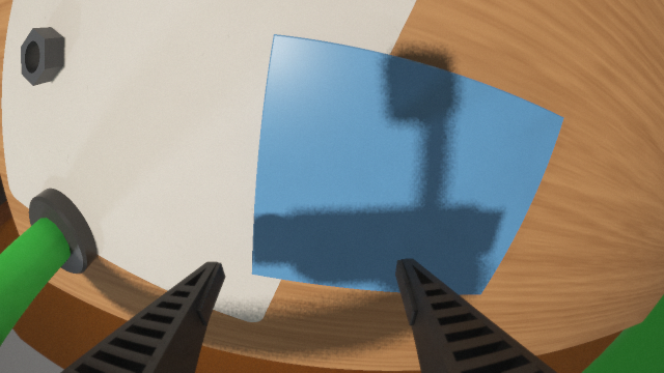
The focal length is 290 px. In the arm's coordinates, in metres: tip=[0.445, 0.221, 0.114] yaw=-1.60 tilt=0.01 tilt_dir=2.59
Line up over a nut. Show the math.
Nut: pixel (47, 55)
Where the gripper would land: (313, 202)
Gap right in the image ≈ -0.187 m
Gap up in the image ≈ 0.116 m
Image right, in the arm's axes = (cos(yaw), sin(yaw)) = (cos(-1.60), sin(-1.60)) = (-0.029, -1.000)
Image up, in the arm's axes = (-sin(yaw), cos(yaw)) = (1.000, -0.029)
Move = gap right × image right + gap up × image up = -0.187 × (-0.029, -1.000) + 0.116 × (1.000, -0.029) = (0.121, 0.184) m
Target = tip + move = (0.445, 0.221) + (0.121, 0.184) = (0.566, 0.405) m
Distance to move = √(0.121² + 0.184²) = 0.220 m
Lined up before moving (within 0.02 m)? 0.220 ≥ 0.02, so no
